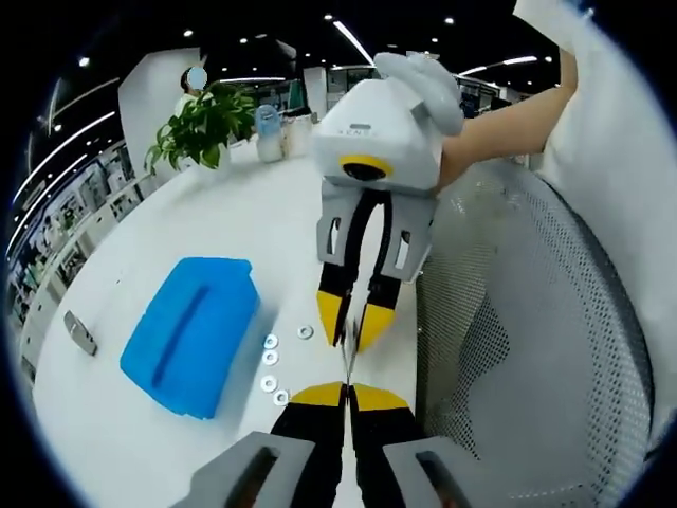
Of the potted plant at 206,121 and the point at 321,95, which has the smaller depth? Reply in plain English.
Between the potted plant at 206,121 and the point at 321,95, the one closer to the camera is the potted plant at 206,121.
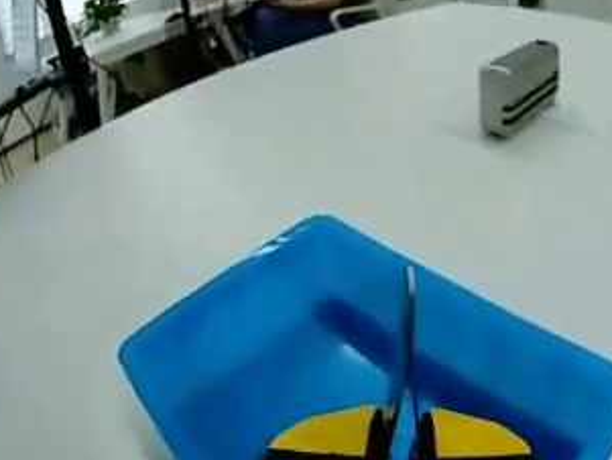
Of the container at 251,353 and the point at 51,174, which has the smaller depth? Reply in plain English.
Between the container at 251,353 and the point at 51,174, the one closer to the camera is the container at 251,353.
